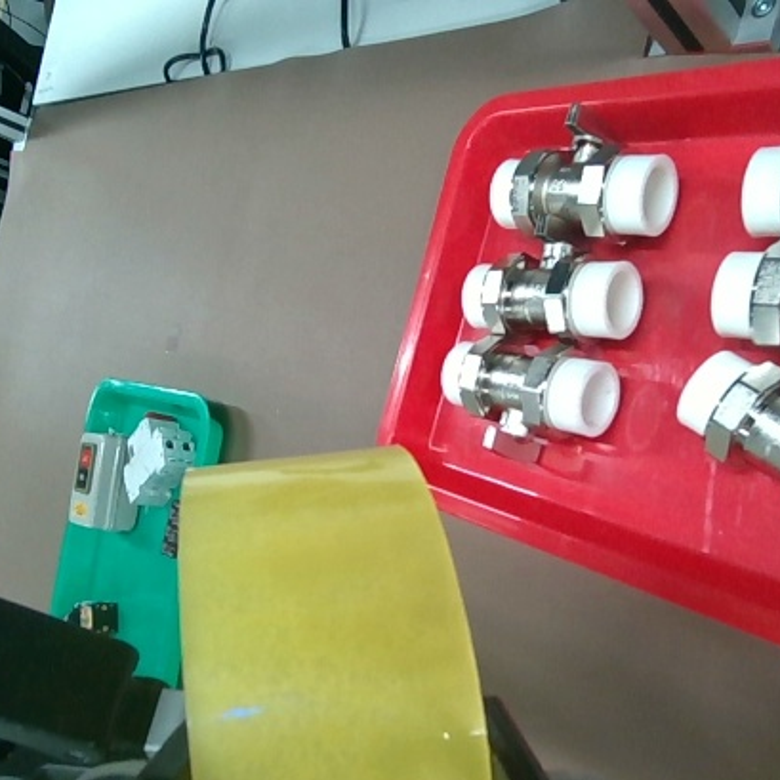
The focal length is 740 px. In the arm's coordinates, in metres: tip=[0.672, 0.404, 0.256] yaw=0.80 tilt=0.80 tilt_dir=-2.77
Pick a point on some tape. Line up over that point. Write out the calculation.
Tape: at (340, 758)
Spot straight below the gripper: (755, 654)
Error right in the image ~ 0.023 m (as if seen from straight overhead; perspective puts the point's pixel left of the landing spot)
Error up in the image ~ 0.001 m
Image right, in the arm's axes = (cos(yaw), sin(yaw)) = (cos(0.80), sin(0.80)) = (0.697, 0.717)
Image up, in the arm's axes = (-sin(yaw), cos(yaw)) = (-0.717, 0.697)
Move = error right * image right + error up * image up = 0.023 * (0.697, 0.717) + 0.001 * (-0.717, 0.697) = (0.015, 0.017) m
Target = tip + move = (0.672, 0.404) + (0.015, 0.017) = (0.687, 0.421) m
Length of the move = sqrt(0.015**2 + 0.017**2) = 0.023 m
Lined up already (within 0.02 m)? 0.023 >= 0.02, so no
